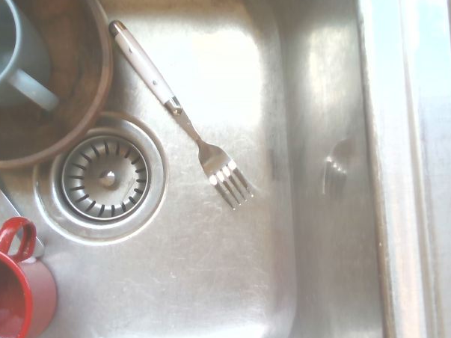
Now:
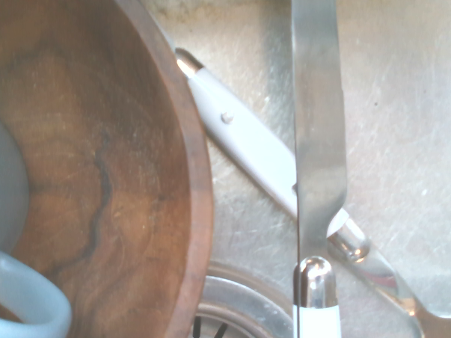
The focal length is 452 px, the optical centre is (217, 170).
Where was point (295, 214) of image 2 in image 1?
[156, 96]
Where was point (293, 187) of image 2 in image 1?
[155, 83]
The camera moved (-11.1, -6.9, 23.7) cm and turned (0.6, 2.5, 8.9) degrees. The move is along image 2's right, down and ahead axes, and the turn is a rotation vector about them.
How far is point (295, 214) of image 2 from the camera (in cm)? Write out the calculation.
Match in image 1: (156, 96)
Lens distortion: small
Corrected for the turn = (156, 96) rotated by (-0.6, -2.5, -8.9) degrees = (126, 112)
Disparity in x = 126 - 295 = -169 px
Pixels from centre = 126 - 217 = -91 px
Depth = (focal length * move right - pixels from centre * move ahead) / disparity = (452 * (-11.1) - (-91) * 23.7) / (-169) = (-5017.2 - (-2156.7)) / (-169) = -2860.5 / (-169) = 16.9 cm
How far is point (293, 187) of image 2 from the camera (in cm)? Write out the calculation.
Match in image 1: (155, 83)
Lens distortion: small
Corrected for the turn = (155, 83) rotated by (-0.6, -2.5, -8.9) degrees = (123, 99)
Disparity in x = 123 - 293 = -170 px
Pixels from centre = 123 - 217 = -94 px
Depth = (focal length * move right - pixels from centre * move ahead) / disparity = (452 * (-11.1) - (-94) * 23.7) / (-170) = (-5017.2 - (-2227.8)) / (-170) = -2789.4 / (-170) = 16.4 cm
